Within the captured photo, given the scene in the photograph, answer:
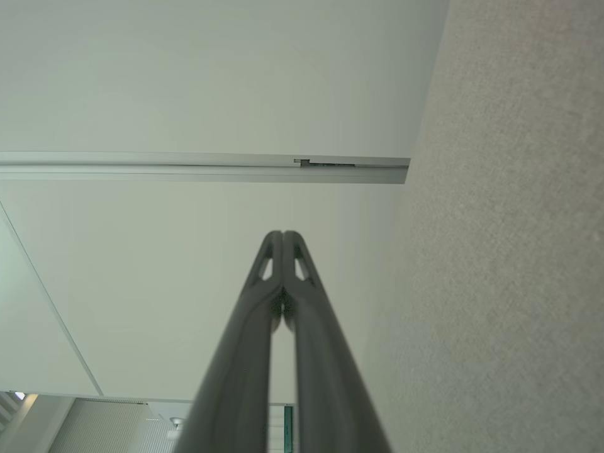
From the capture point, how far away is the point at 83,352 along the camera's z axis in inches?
43.15

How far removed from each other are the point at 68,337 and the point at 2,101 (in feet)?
2.738

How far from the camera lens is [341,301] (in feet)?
3.082

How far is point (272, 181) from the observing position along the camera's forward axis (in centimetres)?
72.0

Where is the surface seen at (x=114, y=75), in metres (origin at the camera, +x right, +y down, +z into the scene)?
(-0.376, -0.304, 0.590)

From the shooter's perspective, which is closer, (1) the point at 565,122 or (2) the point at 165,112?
(1) the point at 565,122

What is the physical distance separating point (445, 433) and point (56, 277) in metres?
1.085

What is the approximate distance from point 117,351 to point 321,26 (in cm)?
121.3

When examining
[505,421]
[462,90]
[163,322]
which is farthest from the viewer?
[163,322]

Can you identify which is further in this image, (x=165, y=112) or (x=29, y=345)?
(x=29, y=345)

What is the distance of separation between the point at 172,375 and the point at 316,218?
2.938 ft

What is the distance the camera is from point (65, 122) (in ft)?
2.101

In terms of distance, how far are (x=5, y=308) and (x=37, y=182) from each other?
1.965ft

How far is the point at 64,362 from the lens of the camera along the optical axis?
3.758 feet

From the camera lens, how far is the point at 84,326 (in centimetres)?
101.9

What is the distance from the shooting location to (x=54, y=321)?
1016 millimetres

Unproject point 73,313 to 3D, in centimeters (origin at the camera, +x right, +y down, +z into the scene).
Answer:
(-76.5, 29.3, 98.5)

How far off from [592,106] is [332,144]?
1.795 feet

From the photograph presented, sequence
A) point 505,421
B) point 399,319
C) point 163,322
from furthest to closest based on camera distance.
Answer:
point 163,322, point 399,319, point 505,421

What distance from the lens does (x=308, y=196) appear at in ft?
2.434

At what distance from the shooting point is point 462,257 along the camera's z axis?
25.1 centimetres

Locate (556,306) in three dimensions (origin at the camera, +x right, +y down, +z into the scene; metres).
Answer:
(0.134, 0.042, 0.163)

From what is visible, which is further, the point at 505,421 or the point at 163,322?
the point at 163,322
